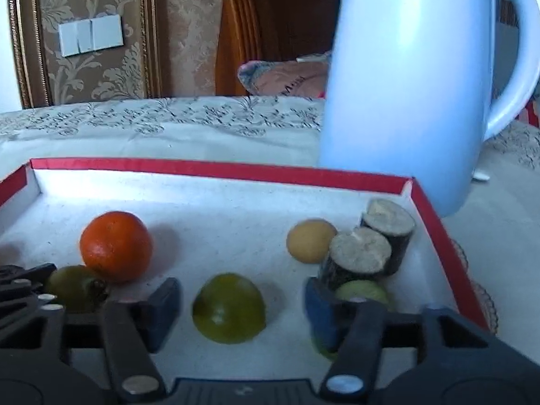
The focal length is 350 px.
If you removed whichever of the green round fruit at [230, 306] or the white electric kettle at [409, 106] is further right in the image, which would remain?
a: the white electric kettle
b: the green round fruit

b: the green round fruit

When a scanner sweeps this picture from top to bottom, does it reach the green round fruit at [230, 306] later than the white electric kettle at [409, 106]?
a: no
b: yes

b: yes

